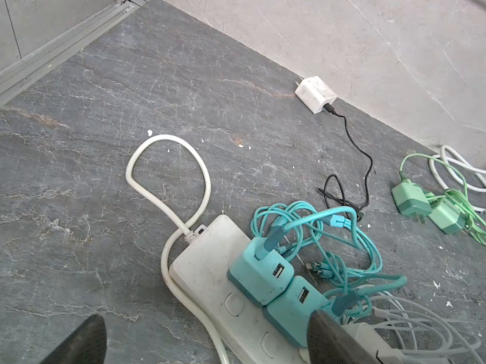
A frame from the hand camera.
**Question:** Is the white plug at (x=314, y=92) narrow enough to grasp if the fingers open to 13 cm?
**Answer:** Yes

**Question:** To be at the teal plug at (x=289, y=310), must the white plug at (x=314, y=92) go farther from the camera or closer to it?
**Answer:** Closer

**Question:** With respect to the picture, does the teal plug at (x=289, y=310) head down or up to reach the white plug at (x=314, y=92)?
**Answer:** Up

